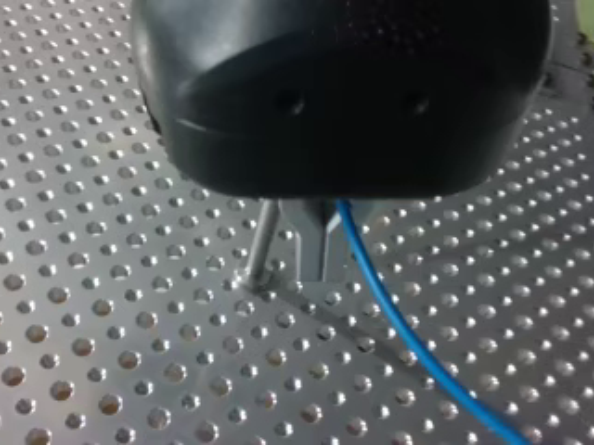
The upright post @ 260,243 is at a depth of 252mm.
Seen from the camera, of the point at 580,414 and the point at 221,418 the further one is the point at 580,414.
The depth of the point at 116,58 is 353mm.
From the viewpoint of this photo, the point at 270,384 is 243mm away.
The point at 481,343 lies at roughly 282mm from the camera.
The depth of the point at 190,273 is 272mm.
